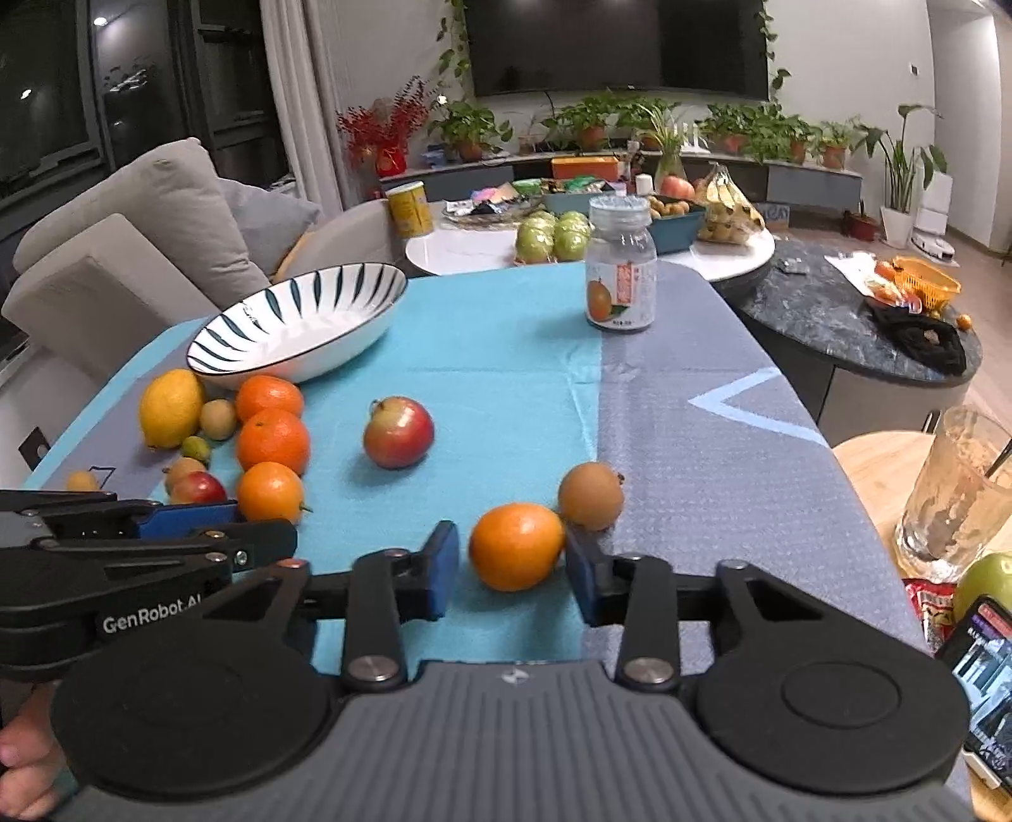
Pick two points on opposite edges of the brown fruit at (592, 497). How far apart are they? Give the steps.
Physical span: about 2.6 cm
Edge pixels: (560, 484), (622, 510)
Apparent span = sqrt((622 - 560)^2 + (510 - 484)^2) = 67 px
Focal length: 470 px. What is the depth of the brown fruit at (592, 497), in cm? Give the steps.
Distance = focal length * physical span / apparent span = 470 * 2.6 / 67 = 18.2 cm
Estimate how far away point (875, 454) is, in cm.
32.9
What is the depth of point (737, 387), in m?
0.242
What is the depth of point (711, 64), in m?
1.814
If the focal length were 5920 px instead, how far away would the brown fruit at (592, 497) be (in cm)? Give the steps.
Distance = focal length * physical span / apparent span = 5920 * 2.6 / 67 = 229.7 cm
